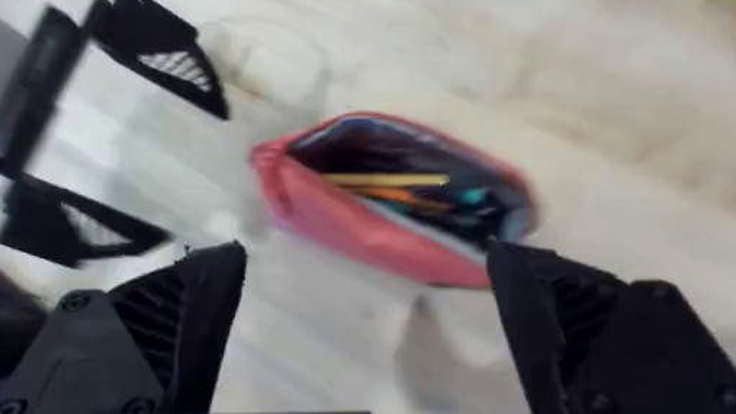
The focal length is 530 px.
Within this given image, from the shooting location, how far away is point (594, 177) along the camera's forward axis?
1.384 ft

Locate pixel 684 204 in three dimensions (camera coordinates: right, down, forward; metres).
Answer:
(0.238, -0.002, 0.401)

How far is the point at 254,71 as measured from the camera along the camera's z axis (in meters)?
0.521

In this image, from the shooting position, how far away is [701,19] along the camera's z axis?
430 mm

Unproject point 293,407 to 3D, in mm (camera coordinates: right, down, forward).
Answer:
(-63, 170, 446)

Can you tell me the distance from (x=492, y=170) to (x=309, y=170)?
13.0 cm

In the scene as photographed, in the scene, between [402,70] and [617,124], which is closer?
[617,124]

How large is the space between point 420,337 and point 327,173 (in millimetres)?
153

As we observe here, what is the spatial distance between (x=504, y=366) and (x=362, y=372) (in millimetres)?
114

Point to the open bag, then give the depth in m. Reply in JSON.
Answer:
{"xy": [372, 238], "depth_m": 0.374}

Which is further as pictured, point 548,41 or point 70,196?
point 548,41

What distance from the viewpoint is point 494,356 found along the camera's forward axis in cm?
41.2

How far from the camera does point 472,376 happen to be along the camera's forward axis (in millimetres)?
413

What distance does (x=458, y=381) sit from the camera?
41.6cm

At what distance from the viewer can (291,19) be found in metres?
0.524

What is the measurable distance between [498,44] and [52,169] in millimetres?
469

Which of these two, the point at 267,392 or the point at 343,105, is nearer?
the point at 267,392

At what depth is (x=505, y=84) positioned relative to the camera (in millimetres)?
457
